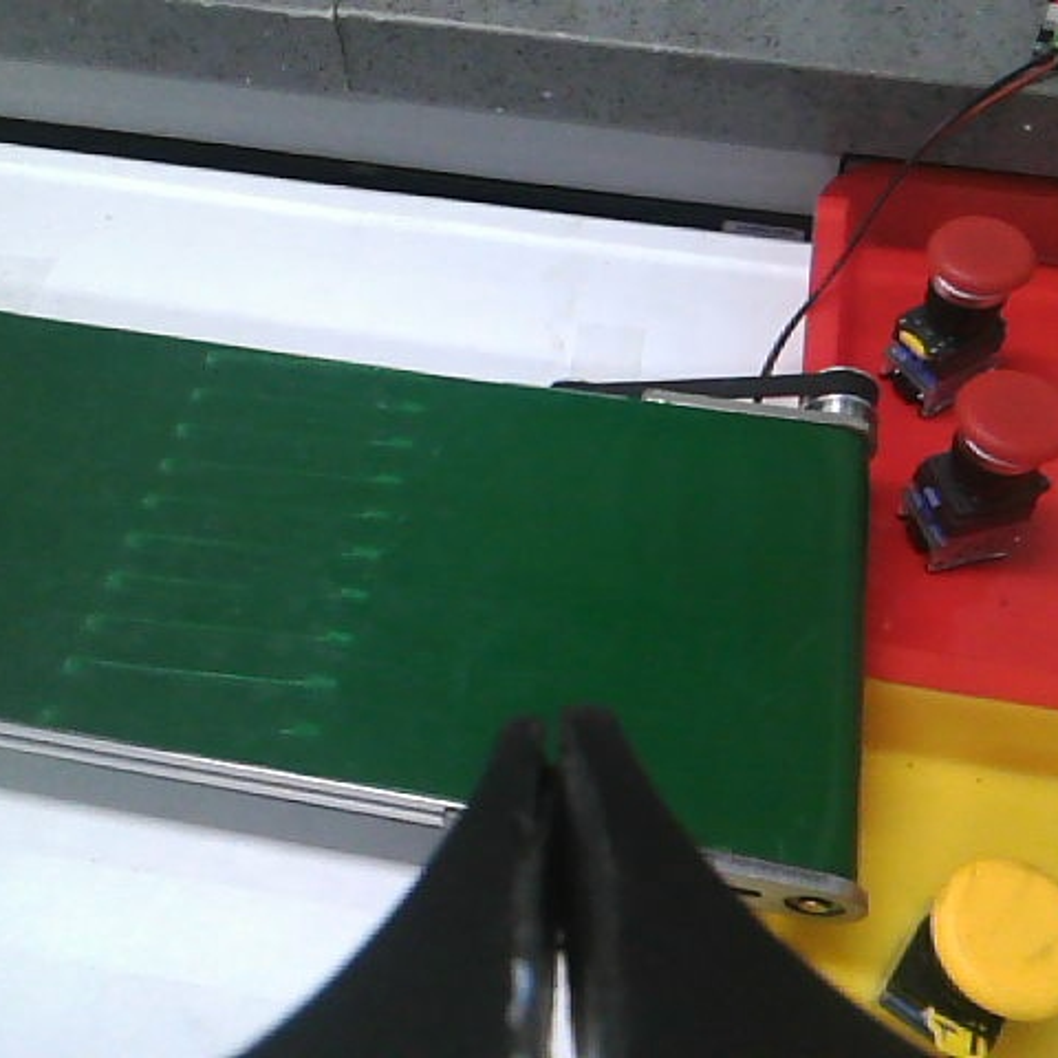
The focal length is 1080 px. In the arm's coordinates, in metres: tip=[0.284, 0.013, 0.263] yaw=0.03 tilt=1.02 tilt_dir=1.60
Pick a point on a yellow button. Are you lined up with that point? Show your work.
Yellow button: at (1010, 935)
Spot straight below the gripper: below the picture
Gap right in the picture ~ 0.107 m
Gap up in the picture ~ 0.033 m
Picture right, in the arm's axes = (cos(yaw), sin(yaw)) = (cos(0.03), sin(0.03)) = (1.000, 0.030)
Picture up, in the arm's axes = (-sin(yaw), cos(yaw)) = (-0.030, 1.000)
Move = gap right * picture right + gap up * picture up = 0.107 * (1.000, 0.030) + 0.033 * (-0.030, 1.000) = (0.106, 0.036) m
Goal = tip + move = (0.284, 0.013) + (0.106, 0.036) = (0.390, 0.049) m
Length of the move = sqrt(0.106**2 + 0.036**2) = 0.112 m
Lined up (within 0.02 m)? 0.112 >= 0.02, so no
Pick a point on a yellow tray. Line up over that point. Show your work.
Yellow tray: at (966, 776)
Spot straight below the gripper: below the picture
Gap right in the picture ~ 0.134 m
Gap up in the picture ~ 0.105 m
Picture right, in the arm's axes = (cos(yaw), sin(yaw)) = (cos(0.03), sin(0.03)) = (1.000, 0.030)
Picture up, in the arm's axes = (-sin(yaw), cos(yaw)) = (-0.030, 1.000)
Move = gap right * picture right + gap up * picture up = 0.134 * (1.000, 0.030) + 0.105 * (-0.030, 1.000) = (0.131, 0.109) m
Goal = tip + move = (0.284, 0.013) + (0.131, 0.109) = (0.415, 0.122) m
Length of the move = sqrt(0.131**2 + 0.109**2) = 0.170 m
Lined up to begin with (within 0.02 m)? 0.170 >= 0.02, so no
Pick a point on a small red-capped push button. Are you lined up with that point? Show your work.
Small red-capped push button: at (1017, 417)
Spot straight below the gripper: below the picture
Gap right in the picture ~ 0.149 m
Gap up in the picture ~ 0.194 m
Picture right, in the arm's axes = (cos(yaw), sin(yaw)) = (cos(0.03), sin(0.03)) = (1.000, 0.030)
Picture up, in the arm's axes = (-sin(yaw), cos(yaw)) = (-0.030, 1.000)
Move = gap right * picture right + gap up * picture up = 0.149 * (1.000, 0.030) + 0.194 * (-0.030, 1.000) = (0.143, 0.198) m
Goal = tip + move = (0.284, 0.013) + (0.143, 0.198) = (0.427, 0.211) m
Length of the move = sqrt(0.143**2 + 0.198**2) = 0.244 m
Lined up (within 0.02 m)? 0.244 >= 0.02, so no
